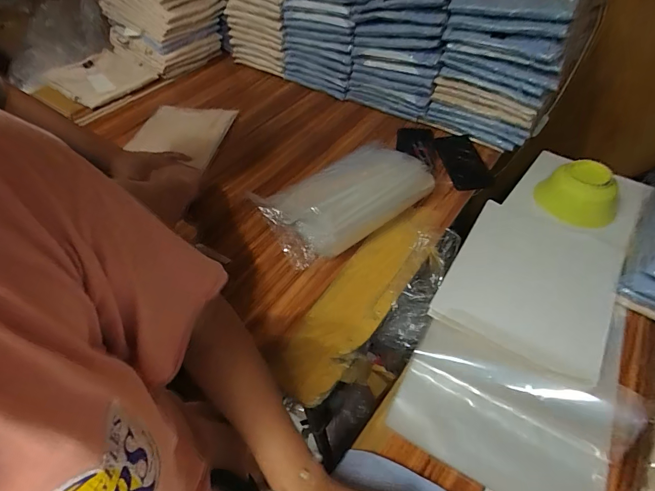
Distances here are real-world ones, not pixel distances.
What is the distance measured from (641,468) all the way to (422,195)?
0.476m

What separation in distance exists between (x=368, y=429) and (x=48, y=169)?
419mm

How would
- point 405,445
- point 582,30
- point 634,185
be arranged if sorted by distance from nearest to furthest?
1. point 405,445
2. point 634,185
3. point 582,30

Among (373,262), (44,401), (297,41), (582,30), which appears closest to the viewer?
(44,401)

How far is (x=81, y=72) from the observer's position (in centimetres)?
109.5

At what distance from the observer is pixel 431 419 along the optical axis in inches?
18.15

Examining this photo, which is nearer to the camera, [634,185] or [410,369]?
[410,369]

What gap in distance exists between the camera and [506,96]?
0.739 metres

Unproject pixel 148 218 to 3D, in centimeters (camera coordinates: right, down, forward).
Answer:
(-12.1, -1.8, 25.0)

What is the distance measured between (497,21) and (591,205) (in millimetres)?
365

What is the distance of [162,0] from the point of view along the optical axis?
940 millimetres

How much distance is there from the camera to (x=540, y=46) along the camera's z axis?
651 millimetres

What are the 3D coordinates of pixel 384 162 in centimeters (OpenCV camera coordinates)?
(10.8, -15.5, 69.5)

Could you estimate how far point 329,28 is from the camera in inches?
34.78

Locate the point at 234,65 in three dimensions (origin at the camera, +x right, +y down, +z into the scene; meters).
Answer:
(-0.293, -0.567, 1.163)

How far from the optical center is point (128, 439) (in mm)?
191

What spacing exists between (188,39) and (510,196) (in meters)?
0.999

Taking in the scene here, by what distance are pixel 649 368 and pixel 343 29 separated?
33.87 inches

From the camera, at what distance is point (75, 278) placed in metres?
0.185

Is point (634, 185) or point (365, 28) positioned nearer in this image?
point (634, 185)

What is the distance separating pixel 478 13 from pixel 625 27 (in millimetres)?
351

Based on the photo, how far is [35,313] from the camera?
16.3 centimetres

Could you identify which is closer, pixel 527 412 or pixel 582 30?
pixel 527 412
